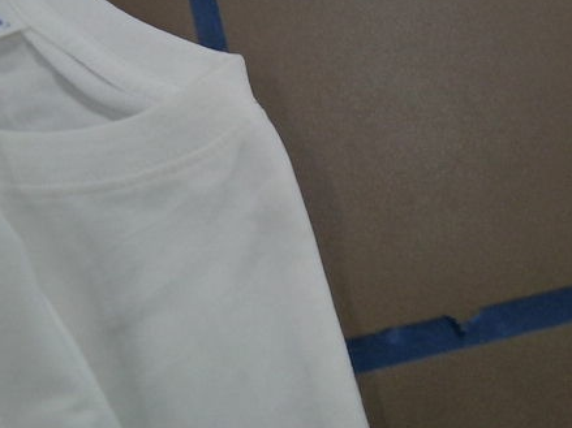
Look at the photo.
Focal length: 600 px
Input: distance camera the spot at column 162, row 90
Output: 0.201 meters.
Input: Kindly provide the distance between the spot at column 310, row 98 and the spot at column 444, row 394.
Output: 0.104 meters.
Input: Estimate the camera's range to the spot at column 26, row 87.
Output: 0.208 meters.
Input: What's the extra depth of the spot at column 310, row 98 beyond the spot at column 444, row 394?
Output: 0.038 meters.
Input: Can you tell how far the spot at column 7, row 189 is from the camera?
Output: 0.188 meters.
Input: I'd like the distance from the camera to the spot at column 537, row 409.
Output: 0.165 meters.
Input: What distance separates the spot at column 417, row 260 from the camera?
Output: 0.182 meters.
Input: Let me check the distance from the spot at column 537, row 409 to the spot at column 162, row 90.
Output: 0.149 meters.
